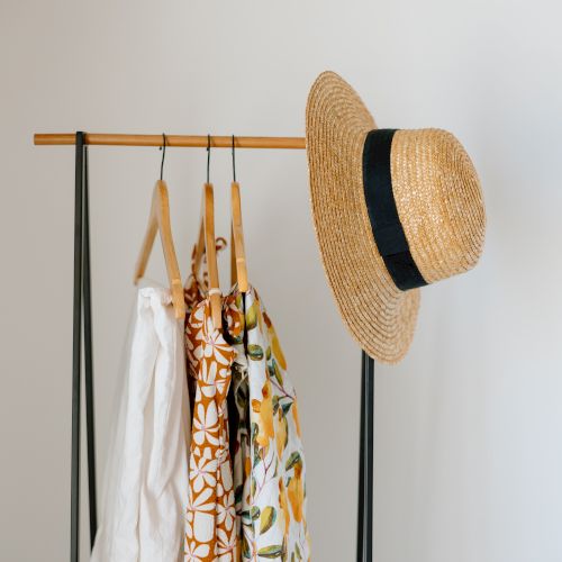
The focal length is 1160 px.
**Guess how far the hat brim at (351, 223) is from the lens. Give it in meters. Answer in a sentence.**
The hat brim at (351, 223) has a depth from the camera of 1.48 meters.

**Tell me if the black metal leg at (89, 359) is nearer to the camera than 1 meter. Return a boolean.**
False

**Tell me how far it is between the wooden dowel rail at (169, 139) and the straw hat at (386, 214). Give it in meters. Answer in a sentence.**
A string stretched from the wooden dowel rail at (169, 139) to the straw hat at (386, 214) would measure 0.31 meters.

